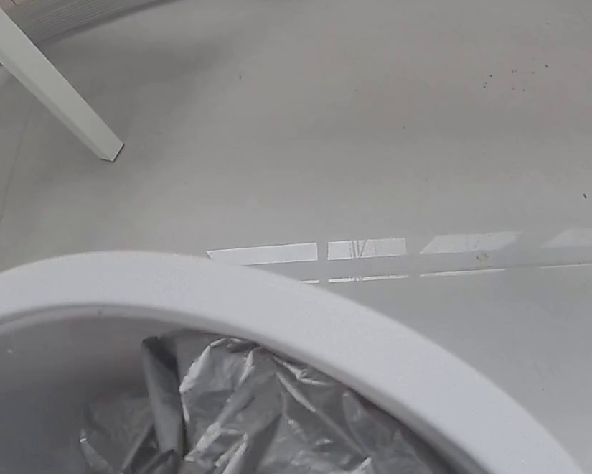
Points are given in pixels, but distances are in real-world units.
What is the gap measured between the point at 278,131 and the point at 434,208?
16.8 cm

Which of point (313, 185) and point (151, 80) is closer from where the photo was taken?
point (313, 185)

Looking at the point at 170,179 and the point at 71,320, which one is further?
the point at 170,179

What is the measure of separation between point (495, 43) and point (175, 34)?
40.6cm

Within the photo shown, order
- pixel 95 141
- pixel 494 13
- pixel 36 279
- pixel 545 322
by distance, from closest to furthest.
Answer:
pixel 36 279 → pixel 545 322 → pixel 95 141 → pixel 494 13

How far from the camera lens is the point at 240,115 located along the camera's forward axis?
1.301 ft

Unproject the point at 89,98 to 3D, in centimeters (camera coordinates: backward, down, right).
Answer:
(-44.4, -19.8, -27.1)

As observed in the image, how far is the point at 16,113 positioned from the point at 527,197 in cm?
66.7

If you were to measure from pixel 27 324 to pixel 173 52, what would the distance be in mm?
484

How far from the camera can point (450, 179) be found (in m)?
0.343

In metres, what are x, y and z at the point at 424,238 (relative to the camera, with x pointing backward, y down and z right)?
(-0.323, 0.000, 0.111)

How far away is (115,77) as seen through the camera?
45.3 cm

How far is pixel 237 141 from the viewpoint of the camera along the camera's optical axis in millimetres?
383

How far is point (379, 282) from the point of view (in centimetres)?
31.2

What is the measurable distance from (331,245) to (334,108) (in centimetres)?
15.1

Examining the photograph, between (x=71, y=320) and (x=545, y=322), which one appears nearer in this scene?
(x=71, y=320)

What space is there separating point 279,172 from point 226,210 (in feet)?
0.209

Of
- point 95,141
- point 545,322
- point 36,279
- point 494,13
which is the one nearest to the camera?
point 36,279

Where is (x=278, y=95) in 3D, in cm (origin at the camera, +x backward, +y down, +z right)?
(-40.2, -15.4, -1.5)

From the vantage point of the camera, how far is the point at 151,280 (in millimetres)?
65

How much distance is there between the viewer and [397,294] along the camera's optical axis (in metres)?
0.306

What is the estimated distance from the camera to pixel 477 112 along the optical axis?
0.370 meters

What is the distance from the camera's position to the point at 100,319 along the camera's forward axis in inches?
2.68
